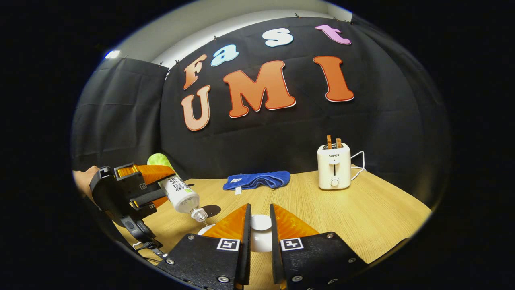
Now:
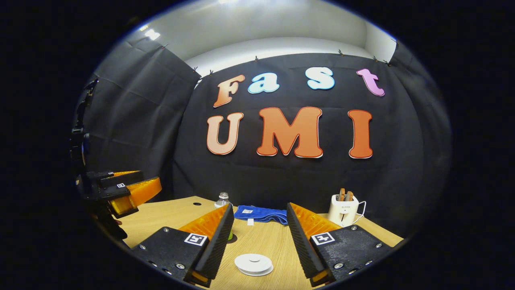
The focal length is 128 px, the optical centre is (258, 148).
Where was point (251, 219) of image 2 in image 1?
[239, 187]
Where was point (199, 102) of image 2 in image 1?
[171, 90]
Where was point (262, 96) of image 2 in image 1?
[224, 65]
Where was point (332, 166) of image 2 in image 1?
[310, 113]
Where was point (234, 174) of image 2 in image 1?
[216, 145]
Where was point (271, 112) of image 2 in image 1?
[234, 75]
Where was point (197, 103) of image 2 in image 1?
[170, 92]
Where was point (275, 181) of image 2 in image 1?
[255, 141]
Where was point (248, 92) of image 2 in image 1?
[211, 67]
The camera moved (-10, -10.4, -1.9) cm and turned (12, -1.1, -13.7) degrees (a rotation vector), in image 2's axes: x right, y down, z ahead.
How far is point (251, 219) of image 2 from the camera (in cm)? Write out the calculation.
In image 1: (239, 187)
Lens distortion: too large to triangulate
Depth ~ 53.6 cm
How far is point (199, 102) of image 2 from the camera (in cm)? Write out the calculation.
In image 1: (171, 90)
Lens distortion: too large to triangulate
Depth ~ 105.2 cm
